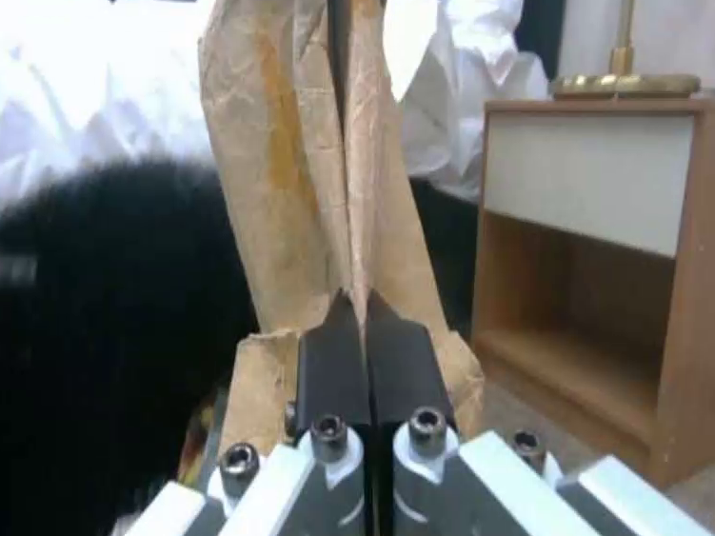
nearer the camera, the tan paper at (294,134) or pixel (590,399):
the tan paper at (294,134)
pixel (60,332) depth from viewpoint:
29 centimeters
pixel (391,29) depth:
81 centimeters
